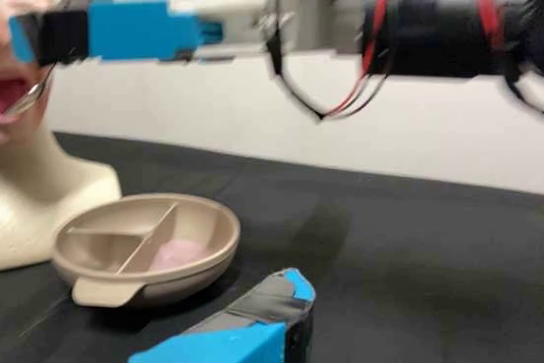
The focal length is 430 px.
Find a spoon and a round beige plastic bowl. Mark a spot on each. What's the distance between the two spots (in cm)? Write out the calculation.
Spoon: at (33, 90), depth ≈ 36.8 cm
Round beige plastic bowl: at (189, 280), depth ≈ 35.3 cm
Difference across the image ≈ 20.8 cm
Depth difference = 36.8 - 35.3 = 1.5 cm
Total distance = √(difference across the image² + depth difference²) = √(20.8² + 1.5²) = 20.9 cm
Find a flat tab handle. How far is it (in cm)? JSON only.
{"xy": [104, 289], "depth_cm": 33.2}
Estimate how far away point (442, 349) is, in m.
0.33
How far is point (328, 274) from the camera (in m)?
0.42
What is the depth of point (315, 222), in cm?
51.1
